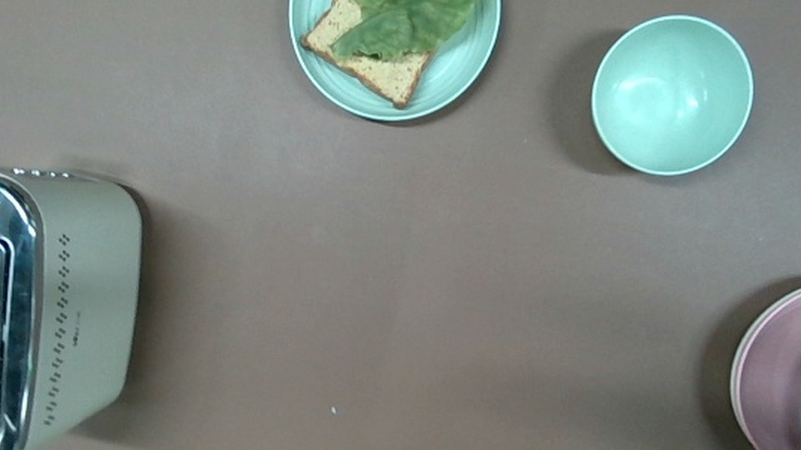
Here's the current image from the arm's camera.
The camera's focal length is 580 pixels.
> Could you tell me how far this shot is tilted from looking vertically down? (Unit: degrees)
4°.
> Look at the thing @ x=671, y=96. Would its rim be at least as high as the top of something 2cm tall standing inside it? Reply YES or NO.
YES.
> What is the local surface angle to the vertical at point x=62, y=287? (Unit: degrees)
2°.
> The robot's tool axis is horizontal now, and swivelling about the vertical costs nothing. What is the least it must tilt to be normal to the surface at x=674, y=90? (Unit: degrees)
80°.
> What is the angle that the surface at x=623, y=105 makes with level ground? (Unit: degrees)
15°.
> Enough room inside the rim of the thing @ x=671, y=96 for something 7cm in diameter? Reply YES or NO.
YES.
